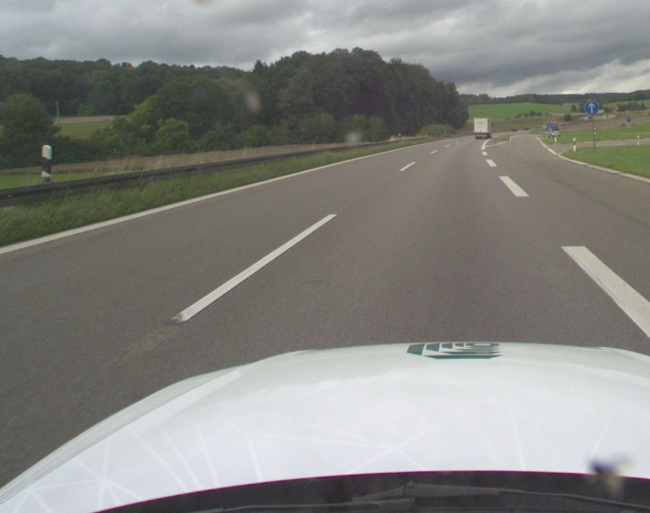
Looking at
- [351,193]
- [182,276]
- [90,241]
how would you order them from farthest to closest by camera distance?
[351,193], [90,241], [182,276]

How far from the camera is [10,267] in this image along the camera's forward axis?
7593mm

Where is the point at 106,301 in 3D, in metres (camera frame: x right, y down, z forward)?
(-1.87, 0.33, 5.78)

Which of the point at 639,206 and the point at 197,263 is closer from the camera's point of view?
the point at 197,263

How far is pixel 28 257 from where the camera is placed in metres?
8.13

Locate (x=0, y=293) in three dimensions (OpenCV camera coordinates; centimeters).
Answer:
(-301, 26, 641)

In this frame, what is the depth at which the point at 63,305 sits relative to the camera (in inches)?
229

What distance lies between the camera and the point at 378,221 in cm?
965

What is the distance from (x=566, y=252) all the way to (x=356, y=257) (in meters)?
2.56

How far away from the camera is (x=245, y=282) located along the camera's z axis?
618 cm

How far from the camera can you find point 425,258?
681 cm

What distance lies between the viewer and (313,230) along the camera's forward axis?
9.02 metres

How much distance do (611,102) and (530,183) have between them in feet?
49.4

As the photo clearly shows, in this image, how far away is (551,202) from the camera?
434 inches

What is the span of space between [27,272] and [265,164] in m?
15.3

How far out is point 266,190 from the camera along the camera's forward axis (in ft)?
51.8

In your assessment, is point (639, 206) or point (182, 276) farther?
point (639, 206)

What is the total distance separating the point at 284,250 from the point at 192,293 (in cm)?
192

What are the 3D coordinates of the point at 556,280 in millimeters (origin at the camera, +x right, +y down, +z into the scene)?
(2314, 276, 5476)

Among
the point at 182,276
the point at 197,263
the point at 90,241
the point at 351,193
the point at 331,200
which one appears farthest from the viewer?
the point at 351,193

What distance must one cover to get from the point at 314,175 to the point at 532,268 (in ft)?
48.9

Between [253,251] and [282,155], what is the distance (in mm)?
16091

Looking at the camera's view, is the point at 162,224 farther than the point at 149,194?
No
